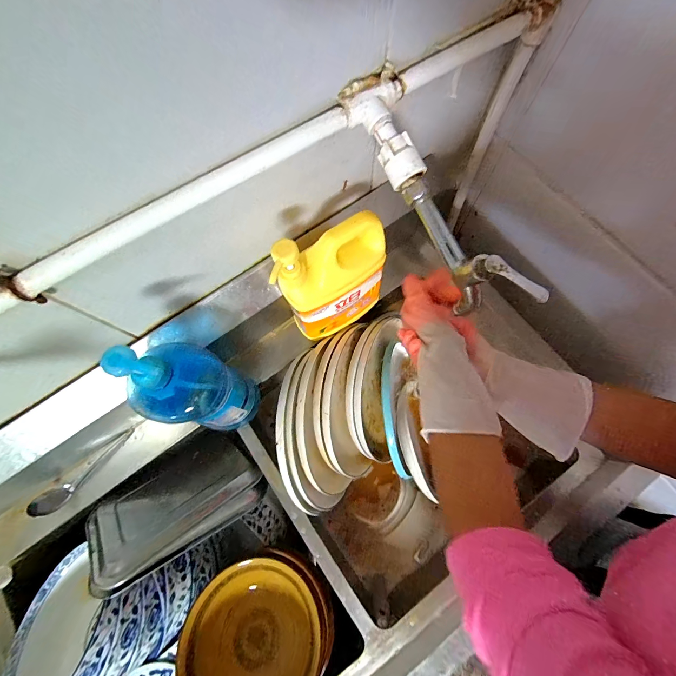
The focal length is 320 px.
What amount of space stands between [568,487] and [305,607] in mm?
486

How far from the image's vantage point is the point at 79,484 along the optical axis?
0.56m

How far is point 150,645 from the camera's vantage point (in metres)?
0.50

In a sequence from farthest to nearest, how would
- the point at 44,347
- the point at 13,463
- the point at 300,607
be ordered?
the point at 300,607 → the point at 13,463 → the point at 44,347

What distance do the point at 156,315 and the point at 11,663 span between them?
0.56m

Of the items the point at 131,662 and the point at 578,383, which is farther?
the point at 131,662

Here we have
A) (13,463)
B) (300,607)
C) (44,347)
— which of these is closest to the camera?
(44,347)

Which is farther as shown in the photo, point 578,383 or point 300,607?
point 300,607

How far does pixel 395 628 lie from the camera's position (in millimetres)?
491

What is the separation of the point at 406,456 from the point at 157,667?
0.53 metres

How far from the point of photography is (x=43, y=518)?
535 mm

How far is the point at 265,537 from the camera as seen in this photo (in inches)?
22.88

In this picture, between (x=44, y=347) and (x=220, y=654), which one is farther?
(x=220, y=654)

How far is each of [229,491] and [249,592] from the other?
16.0cm

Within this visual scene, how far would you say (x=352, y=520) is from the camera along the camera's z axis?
2.093ft

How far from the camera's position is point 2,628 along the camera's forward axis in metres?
0.50

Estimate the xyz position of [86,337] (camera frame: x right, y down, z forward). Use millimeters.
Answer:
(-307, 0, 394)

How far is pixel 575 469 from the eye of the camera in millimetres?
564

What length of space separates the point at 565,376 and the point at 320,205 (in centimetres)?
40.0

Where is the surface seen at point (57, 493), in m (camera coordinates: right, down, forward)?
(-0.467, 0.259, 0.537)

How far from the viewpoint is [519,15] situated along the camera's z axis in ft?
1.26

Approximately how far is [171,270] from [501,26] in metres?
0.48

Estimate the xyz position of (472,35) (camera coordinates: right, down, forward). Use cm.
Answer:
(15.5, -34.9, 37.3)
